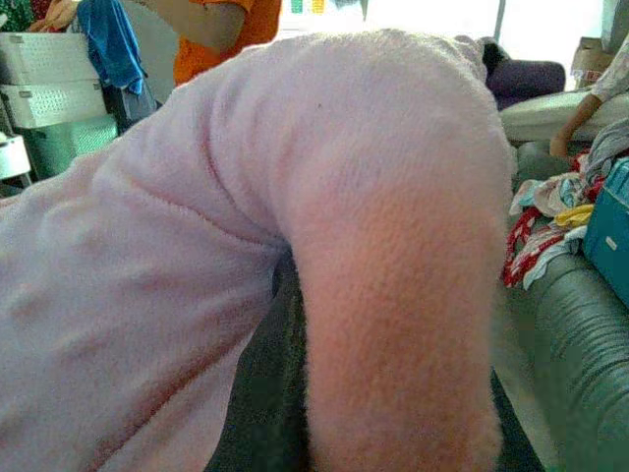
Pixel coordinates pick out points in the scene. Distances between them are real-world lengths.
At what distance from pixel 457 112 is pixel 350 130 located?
0.059ft

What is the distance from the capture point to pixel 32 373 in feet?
0.305

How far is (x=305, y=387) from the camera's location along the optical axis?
6.0 cm

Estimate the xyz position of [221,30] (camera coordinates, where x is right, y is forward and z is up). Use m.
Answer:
(-0.213, 0.885, 0.454)

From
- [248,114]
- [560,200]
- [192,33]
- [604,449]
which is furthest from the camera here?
[560,200]

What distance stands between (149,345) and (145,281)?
0.016 metres

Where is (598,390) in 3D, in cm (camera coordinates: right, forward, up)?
(51.9, 74.6, -28.7)

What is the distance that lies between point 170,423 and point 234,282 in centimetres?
3.4

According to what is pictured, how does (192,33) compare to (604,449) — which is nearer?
(604,449)

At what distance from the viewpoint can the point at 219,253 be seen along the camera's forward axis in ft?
0.330

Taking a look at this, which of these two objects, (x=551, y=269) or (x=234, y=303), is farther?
(x=551, y=269)

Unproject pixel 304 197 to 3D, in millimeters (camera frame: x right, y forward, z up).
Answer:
(-2, 66, 6)

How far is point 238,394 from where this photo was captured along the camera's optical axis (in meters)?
0.063

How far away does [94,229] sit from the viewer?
10.6cm

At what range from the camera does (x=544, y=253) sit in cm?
111.0

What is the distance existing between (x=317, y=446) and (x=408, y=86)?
0.189 feet

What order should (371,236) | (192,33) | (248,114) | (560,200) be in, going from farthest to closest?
(560,200) > (192,33) > (248,114) > (371,236)

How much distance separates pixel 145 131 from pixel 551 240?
1222mm

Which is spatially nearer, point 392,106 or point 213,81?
point 392,106

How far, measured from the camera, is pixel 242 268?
0.332ft

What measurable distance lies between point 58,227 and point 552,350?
1065 mm

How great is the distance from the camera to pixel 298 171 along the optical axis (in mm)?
69

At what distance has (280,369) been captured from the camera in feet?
0.199
